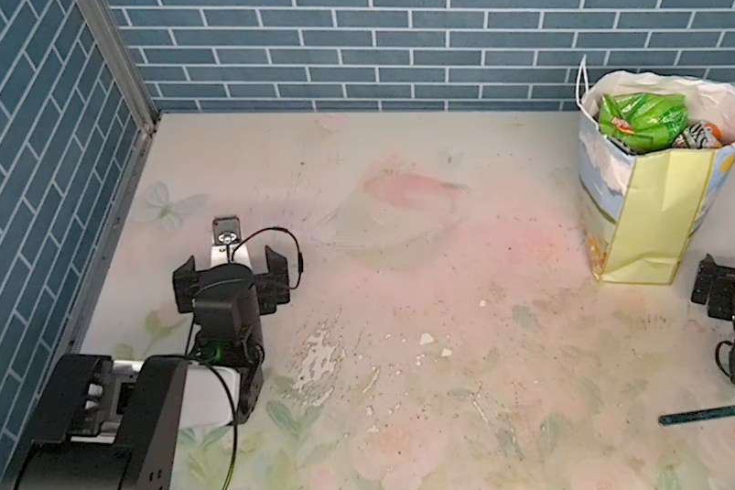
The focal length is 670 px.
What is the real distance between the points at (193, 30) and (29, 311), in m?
0.508
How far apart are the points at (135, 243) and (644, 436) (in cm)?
81.6
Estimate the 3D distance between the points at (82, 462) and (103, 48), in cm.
86.8
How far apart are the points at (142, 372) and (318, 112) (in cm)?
83.4
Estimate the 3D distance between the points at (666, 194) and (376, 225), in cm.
45.5
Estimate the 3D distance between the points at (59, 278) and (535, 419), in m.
0.728
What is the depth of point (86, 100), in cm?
109.3
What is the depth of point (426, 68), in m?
1.209
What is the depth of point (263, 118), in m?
1.275
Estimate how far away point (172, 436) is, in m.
0.504
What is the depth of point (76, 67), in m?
1.076
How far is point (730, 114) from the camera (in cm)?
93.9
